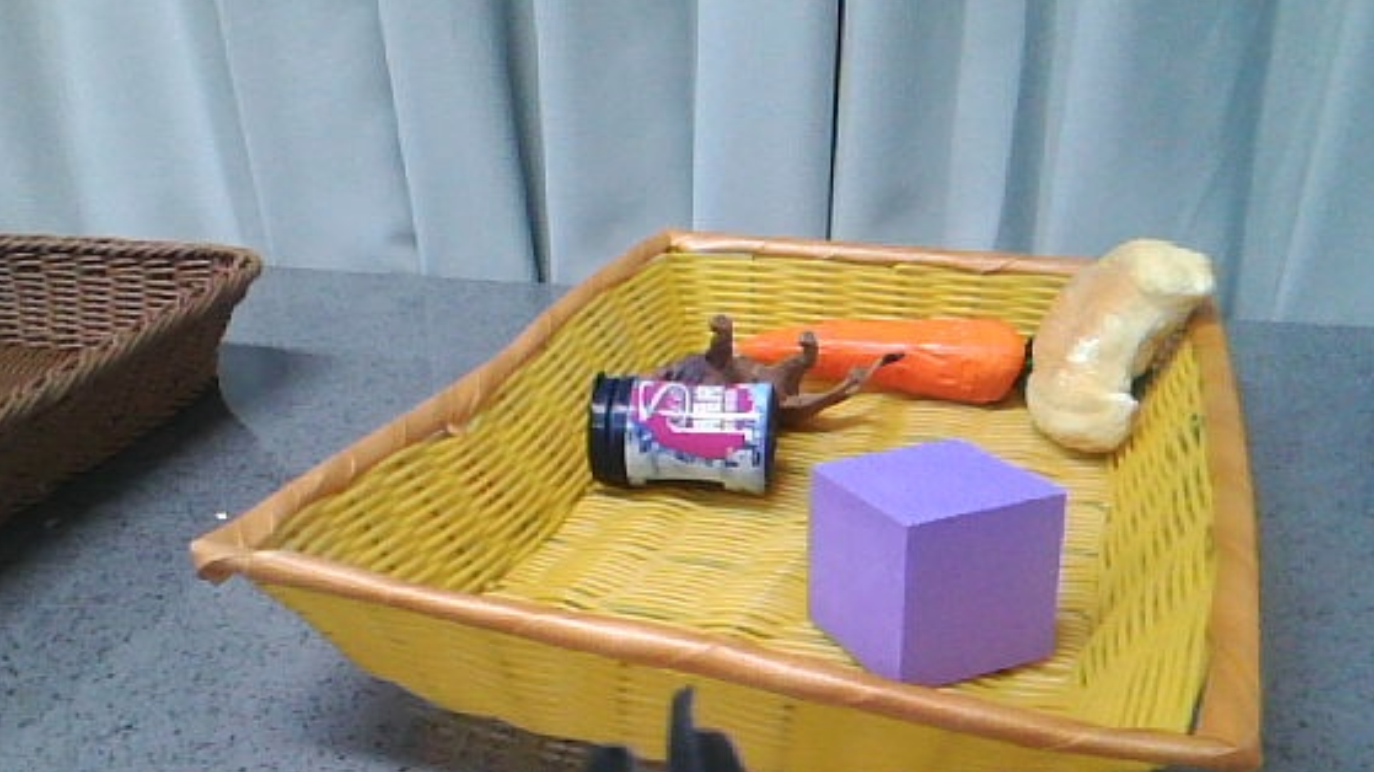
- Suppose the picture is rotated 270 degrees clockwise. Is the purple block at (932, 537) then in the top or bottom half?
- top
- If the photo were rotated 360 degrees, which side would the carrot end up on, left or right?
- right
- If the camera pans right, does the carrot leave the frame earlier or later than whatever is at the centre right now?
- later
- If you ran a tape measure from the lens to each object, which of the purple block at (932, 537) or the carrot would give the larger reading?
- the carrot
